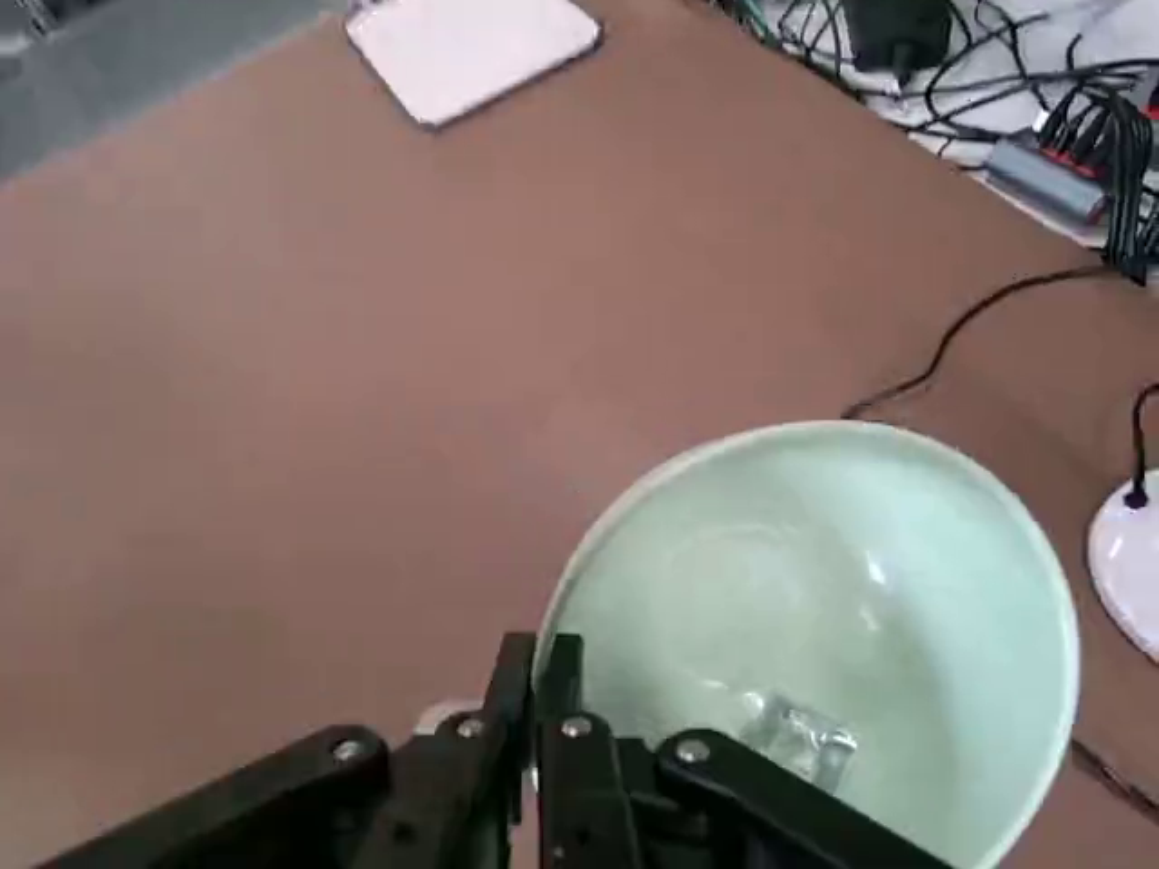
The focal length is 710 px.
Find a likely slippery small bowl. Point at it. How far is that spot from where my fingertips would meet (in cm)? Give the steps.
Where the fingertips would meet: at (545, 672), depth ≈ 15.6 cm
Likely slippery small bowl: at (842, 569), depth ≈ 18.1 cm
Ahead = object depth − fingertip depth = 18.1 − 15.6 = 2.5 cm
Right of the fingertips ≈ 7.5 cm
Down from the fingertips ≈ -1.8 cm
Straight-line distance = √(ahead² + right² + down²) = √(2.5² + 7.5² + (-1.8)²) = 8.1 cm
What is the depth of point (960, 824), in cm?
15.7
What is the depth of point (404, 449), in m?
0.55
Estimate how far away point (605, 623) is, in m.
0.17
